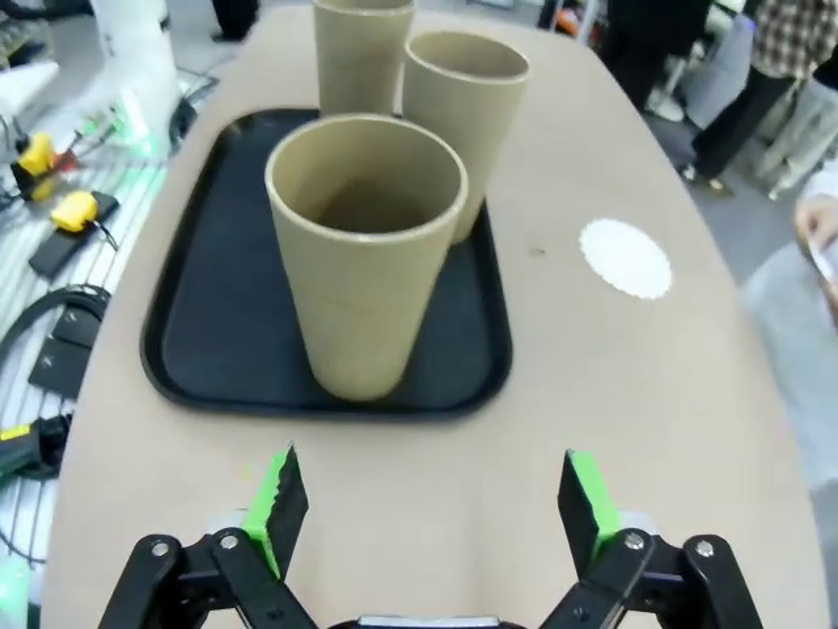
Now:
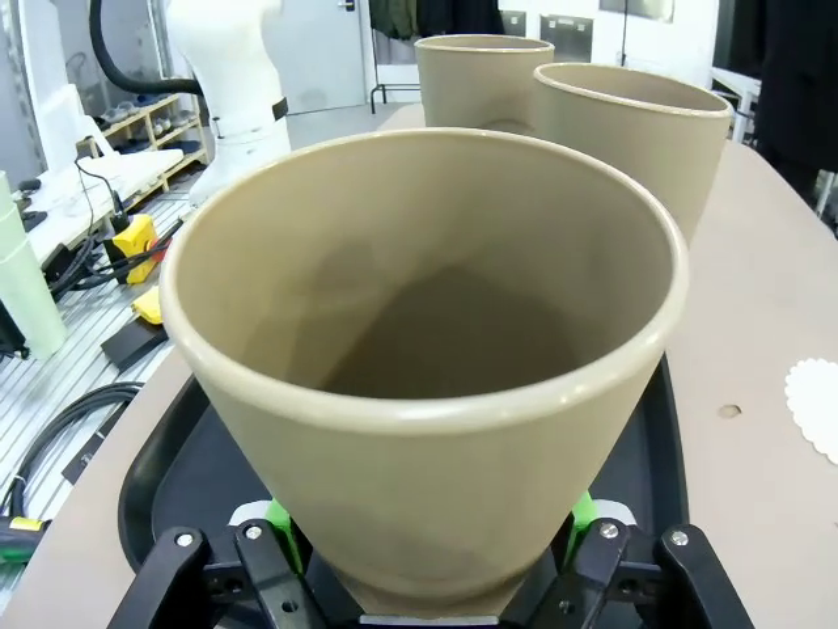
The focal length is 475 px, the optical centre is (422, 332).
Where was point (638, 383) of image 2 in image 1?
[453, 228]
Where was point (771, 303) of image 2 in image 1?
[578, 178]
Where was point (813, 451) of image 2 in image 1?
[601, 281]
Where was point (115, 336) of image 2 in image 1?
[40, 249]
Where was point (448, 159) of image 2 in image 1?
[372, 134]
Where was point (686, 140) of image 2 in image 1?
[496, 99]
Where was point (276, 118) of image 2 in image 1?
[163, 32]
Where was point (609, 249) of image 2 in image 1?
[444, 176]
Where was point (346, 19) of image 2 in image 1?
out of view
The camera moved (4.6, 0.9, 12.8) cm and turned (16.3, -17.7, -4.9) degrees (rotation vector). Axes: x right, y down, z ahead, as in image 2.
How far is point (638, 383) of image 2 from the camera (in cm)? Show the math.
Same point in image 1: (453, 228)
Lens distortion: too large to triangulate
Depth by eye ≈ 6.1 cm
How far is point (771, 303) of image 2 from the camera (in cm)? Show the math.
Same point in image 1: (578, 178)
Lens distortion: too large to triangulate
Depth by eye ≈ 30.2 cm
